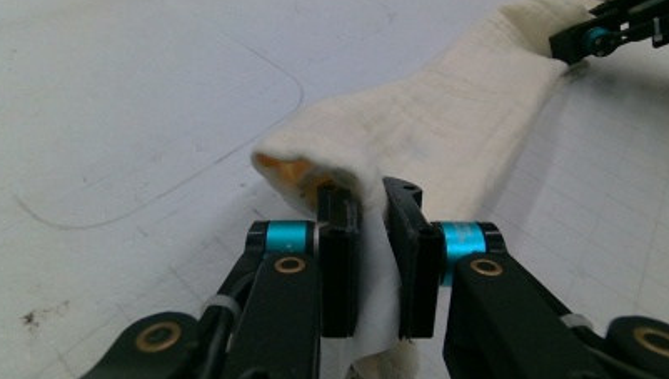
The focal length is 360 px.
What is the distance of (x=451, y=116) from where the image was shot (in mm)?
192

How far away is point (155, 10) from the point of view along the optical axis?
250 mm

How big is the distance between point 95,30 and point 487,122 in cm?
24.3

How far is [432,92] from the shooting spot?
202 millimetres

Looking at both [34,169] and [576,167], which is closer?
[34,169]

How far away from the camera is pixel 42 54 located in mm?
203

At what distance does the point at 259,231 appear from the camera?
0.08 meters

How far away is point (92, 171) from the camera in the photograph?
0.515 feet

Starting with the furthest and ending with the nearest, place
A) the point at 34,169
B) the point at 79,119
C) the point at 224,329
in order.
1. the point at 79,119
2. the point at 34,169
3. the point at 224,329

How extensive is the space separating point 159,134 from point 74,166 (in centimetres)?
3.8

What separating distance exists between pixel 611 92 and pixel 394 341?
0.936 ft

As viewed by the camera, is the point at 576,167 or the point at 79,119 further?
the point at 576,167

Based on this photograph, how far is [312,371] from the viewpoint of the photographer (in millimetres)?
48

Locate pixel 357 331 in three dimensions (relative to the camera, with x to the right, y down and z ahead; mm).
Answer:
(5, 32, 82)

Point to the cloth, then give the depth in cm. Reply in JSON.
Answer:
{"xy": [444, 117], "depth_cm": 18.9}

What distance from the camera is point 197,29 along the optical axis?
24.2 centimetres

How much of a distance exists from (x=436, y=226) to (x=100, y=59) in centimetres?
21.8

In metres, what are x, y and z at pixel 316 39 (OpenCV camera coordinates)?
(-0.013, -0.105, 0.254)
